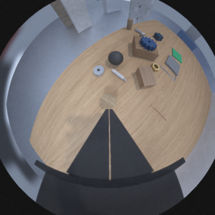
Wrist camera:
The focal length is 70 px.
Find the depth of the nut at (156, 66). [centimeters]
Looks like 17.8 centimeters.

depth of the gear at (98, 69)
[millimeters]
Looks like 188 millimeters.

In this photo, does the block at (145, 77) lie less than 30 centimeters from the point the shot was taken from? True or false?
true

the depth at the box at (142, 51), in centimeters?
Depth: 15.3 centimeters.

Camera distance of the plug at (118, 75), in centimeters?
It's 18.5 centimeters away.

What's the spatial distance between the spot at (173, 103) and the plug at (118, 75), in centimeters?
Around 20.8 centimeters, point to point.

